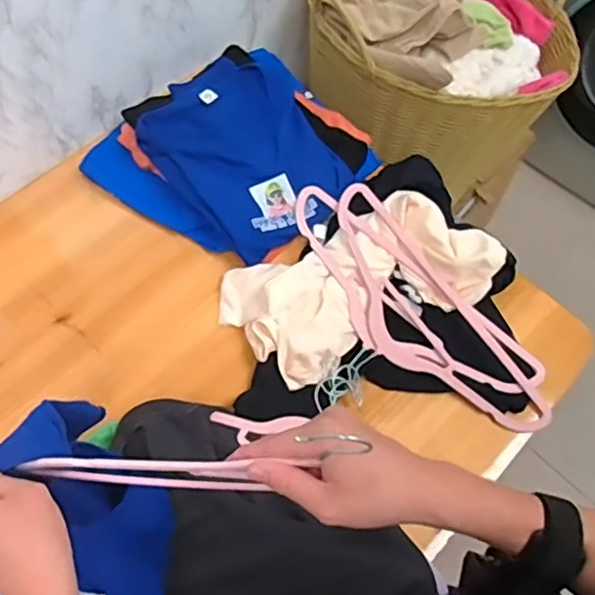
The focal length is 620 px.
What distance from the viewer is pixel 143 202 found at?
2.949 feet

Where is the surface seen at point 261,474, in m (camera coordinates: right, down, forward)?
(-0.025, 0.121, 0.428)

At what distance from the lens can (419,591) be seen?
67.0 cm

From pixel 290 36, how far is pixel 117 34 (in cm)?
38.5

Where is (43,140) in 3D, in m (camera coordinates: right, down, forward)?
(-0.363, -0.225, 0.890)

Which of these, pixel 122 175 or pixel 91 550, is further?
pixel 122 175

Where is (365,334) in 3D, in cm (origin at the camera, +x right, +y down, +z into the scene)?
(8.9, 4.8, 81.8)

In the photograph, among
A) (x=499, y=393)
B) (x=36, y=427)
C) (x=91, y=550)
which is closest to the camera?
(x=36, y=427)

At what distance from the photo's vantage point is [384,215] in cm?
86.1

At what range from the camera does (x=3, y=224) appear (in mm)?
893

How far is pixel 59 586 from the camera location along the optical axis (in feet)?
1.301

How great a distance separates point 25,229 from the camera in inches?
35.08

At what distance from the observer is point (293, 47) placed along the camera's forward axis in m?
1.168

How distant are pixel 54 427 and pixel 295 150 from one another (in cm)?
55.3

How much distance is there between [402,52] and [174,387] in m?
0.597

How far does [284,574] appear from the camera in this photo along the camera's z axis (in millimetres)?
675

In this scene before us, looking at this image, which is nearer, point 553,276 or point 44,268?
point 44,268

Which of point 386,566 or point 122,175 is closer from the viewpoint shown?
point 386,566

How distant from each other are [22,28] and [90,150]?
0.673 feet

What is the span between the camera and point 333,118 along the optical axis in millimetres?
949

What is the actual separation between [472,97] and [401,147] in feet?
0.567

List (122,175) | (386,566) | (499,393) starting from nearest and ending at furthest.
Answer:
(386,566) < (499,393) < (122,175)

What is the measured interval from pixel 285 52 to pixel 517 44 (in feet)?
1.359
